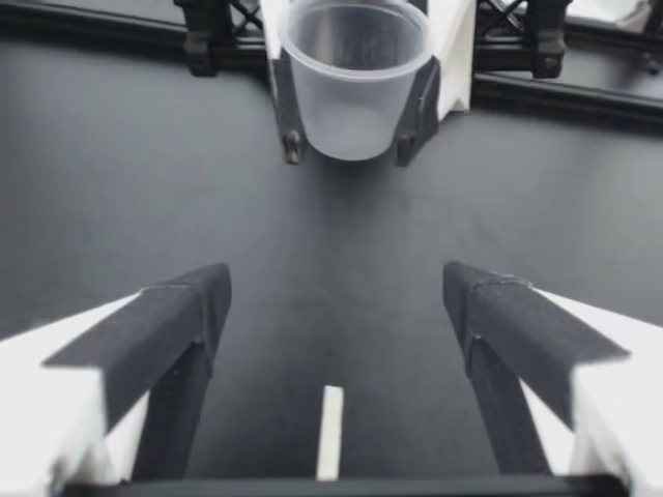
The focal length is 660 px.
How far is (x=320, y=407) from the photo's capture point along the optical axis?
329mm

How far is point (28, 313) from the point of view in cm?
34.8

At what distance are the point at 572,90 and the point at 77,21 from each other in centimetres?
43.5

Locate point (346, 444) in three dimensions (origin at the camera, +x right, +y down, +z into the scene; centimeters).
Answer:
(-0.3, 9.5, 31.5)

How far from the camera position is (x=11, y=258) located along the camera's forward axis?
37.4 cm

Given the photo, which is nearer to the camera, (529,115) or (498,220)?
(498,220)

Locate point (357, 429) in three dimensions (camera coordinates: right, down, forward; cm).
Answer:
(0.3, 9.0, 32.2)

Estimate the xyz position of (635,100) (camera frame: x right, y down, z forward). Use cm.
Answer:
(25.2, -12.8, 58.6)

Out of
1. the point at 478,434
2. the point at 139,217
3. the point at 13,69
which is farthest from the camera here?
the point at 13,69

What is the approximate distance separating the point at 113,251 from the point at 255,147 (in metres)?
0.14

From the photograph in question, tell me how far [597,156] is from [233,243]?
0.31 meters

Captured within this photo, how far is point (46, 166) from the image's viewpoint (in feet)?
1.43

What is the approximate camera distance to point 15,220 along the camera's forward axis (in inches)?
15.60

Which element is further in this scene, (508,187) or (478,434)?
(508,187)

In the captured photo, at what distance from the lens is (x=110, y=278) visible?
37.3 cm

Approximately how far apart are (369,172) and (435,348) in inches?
6.28

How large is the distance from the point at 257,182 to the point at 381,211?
87mm

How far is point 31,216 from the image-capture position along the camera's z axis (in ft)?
1.31

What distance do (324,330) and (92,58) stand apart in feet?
1.09

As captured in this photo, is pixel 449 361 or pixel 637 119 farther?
pixel 637 119

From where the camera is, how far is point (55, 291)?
361 millimetres

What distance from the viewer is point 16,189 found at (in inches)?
16.35

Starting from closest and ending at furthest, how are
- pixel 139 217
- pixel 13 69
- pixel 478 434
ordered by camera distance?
pixel 478 434 < pixel 139 217 < pixel 13 69
